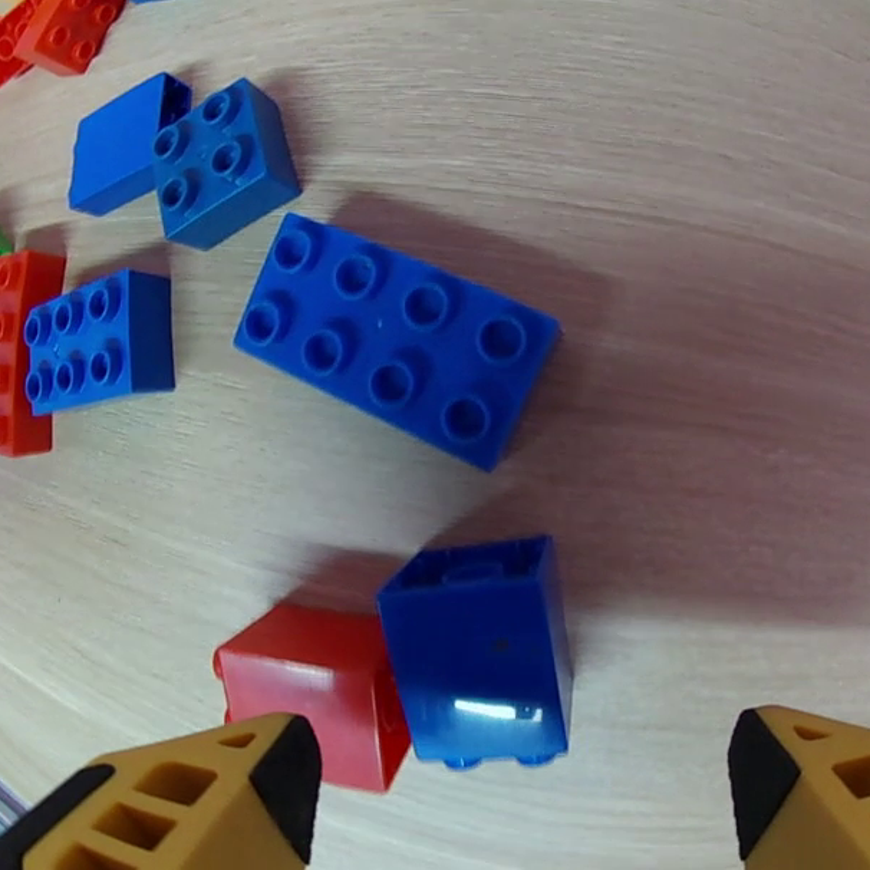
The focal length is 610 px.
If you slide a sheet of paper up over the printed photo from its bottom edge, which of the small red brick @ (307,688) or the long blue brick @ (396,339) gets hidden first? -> the small red brick
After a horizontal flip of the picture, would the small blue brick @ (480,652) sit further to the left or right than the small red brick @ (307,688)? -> left
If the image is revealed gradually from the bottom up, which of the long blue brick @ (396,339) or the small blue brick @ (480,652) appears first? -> the small blue brick
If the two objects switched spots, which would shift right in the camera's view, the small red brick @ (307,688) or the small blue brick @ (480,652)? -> the small red brick
